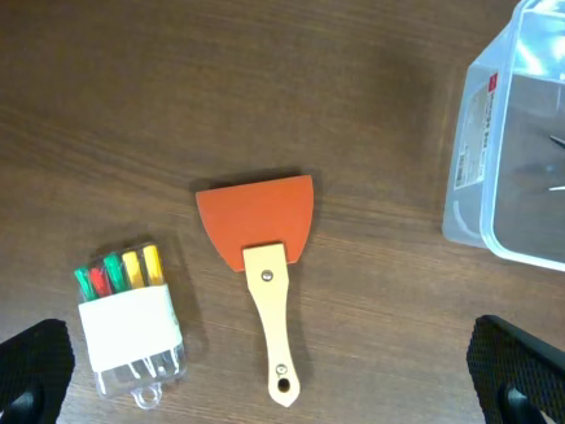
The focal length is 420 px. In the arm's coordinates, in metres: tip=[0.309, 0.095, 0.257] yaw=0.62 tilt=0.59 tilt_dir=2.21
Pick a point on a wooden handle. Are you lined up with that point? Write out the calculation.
Wooden handle: pixel (265, 259)
Going straight down, the gripper lands at: (274, 274)
Offset right in the image ≈ -0.008 m
Offset up in the image ≈ 0.012 m
Image right, in the arm's axes = (cos(yaw), sin(yaw)) = (cos(0.62), sin(0.62)) = (0.814, 0.581)
Image up, in the arm's axes = (-sin(yaw), cos(yaw)) = (-0.581, 0.814)
Move = offset right · image right + offset up · image up = -0.008 · (0.814, 0.581) + 0.012 · (-0.581, 0.814) = (-0.013, 0.005) m
New position = tip + move = (0.309, 0.095) + (-0.013, 0.005) = (0.296, 0.100) m
Distance to move = √((-0.013)² + 0.005²) = 0.014 m
Lined up (within 0.02 m)? 0.014 < 0.02, so yes
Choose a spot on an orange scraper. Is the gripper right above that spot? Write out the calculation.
Orange scraper: pixel (255, 215)
Going straight down, the gripper lands at: (274, 274)
Offset right in the image ≈ -0.017 m
Offset up in the image ≈ 0.047 m
Image right, in the arm's axes = (cos(yaw), sin(yaw)) = (cos(0.62), sin(0.62)) = (0.814, 0.581)
Image up, in the arm's axes = (-sin(yaw), cos(yaw)) = (-0.581, 0.814)
Move = offset right · image right + offset up · image up = -0.017 · (0.814, 0.581) + 0.047 · (-0.581, 0.814) = (-0.041, 0.028) m
New position = tip + move = (0.309, 0.095) + (-0.041, 0.028) = (0.268, 0.123) m
Distance to move = √((-0.041)² + 0.028²) = 0.050 m
Lined up (within 0.02 m)? 0.050 ≥ 0.02, so no
